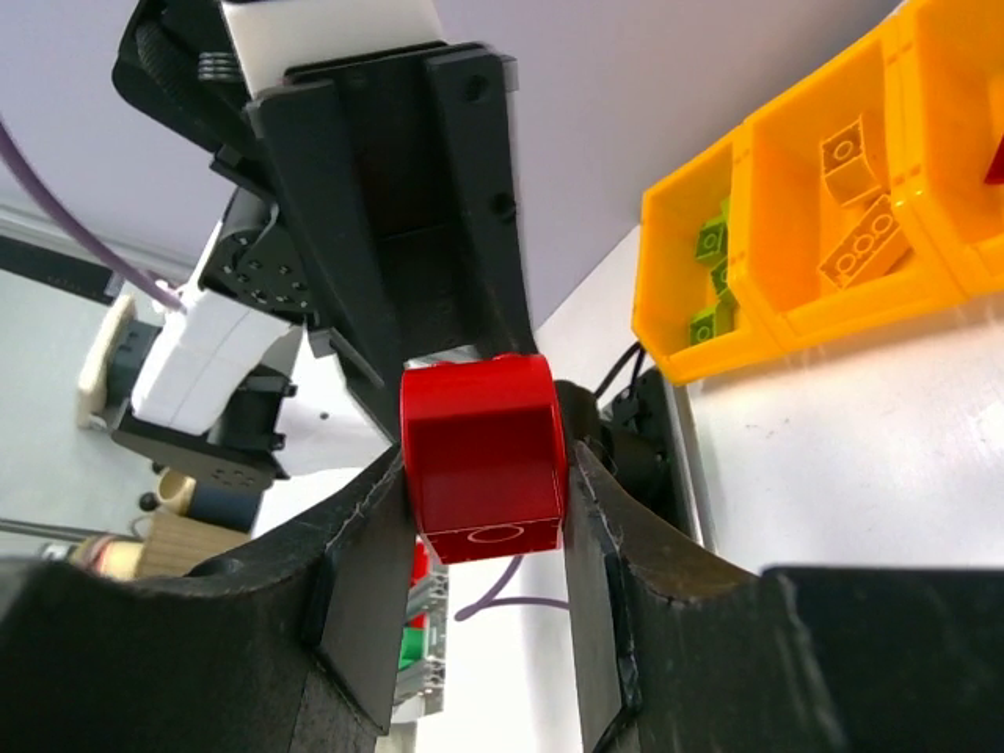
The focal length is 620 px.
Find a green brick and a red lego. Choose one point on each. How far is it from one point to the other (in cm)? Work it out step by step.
Green brick: at (709, 322), depth: about 53.2 cm
Red lego: at (482, 438), depth: about 12.3 cm
Gap across the image: about 18.5 cm
Depth gap = 53.2 - 12.3 = 40.9 cm
Straight-line distance = sqrt(gap across the image^2 + depth gap^2) = sqrt(18.5^2 + 40.9^2) = 44.9 cm
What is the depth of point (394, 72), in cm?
16.6
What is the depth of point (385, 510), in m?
0.10
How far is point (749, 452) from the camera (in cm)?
48.1
